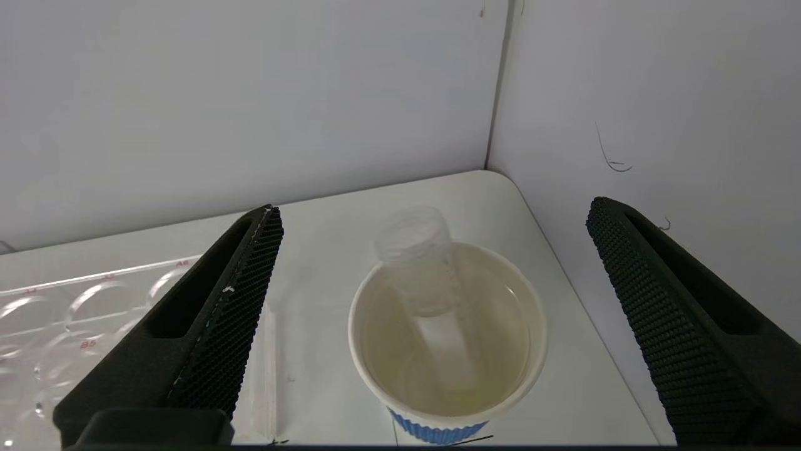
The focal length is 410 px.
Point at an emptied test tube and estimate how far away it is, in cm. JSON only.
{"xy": [427, 273], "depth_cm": 18.3}
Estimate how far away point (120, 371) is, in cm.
6.9
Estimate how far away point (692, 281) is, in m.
0.090
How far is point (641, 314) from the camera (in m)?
0.097
